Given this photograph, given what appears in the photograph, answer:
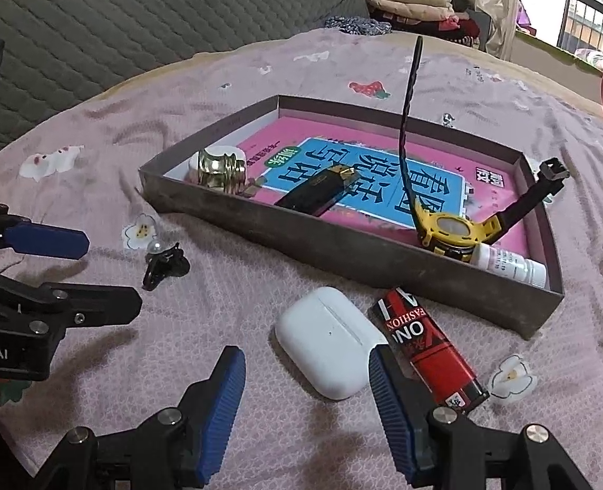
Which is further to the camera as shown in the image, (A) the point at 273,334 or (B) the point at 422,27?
(B) the point at 422,27

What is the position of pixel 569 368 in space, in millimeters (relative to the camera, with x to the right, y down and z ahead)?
(161, 71, 134)

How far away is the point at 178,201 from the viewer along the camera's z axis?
22.5 centimetres

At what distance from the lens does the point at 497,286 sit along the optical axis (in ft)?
0.485

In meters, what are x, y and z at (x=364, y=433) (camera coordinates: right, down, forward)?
(0.029, 0.087, 0.130)

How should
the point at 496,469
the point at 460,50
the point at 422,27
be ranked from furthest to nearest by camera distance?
the point at 422,27 > the point at 460,50 > the point at 496,469

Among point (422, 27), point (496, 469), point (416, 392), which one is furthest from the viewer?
point (422, 27)

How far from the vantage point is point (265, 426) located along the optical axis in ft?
0.432

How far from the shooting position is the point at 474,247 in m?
0.184

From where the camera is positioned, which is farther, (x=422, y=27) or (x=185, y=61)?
(x=422, y=27)

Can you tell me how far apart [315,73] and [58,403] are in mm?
611

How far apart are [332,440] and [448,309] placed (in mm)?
97

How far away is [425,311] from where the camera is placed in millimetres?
163

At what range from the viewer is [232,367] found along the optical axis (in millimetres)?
103

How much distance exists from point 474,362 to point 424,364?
0.029 meters

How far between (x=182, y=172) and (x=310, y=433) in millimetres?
237

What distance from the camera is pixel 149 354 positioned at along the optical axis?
0.503 ft

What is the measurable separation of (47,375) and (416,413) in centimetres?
11.5

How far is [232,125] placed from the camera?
32.7 cm

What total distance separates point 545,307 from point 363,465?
127 millimetres

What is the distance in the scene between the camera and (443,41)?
1.280m

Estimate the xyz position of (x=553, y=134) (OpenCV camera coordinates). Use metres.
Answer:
(0.442, -0.208, 0.420)

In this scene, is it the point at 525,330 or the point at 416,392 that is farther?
the point at 525,330
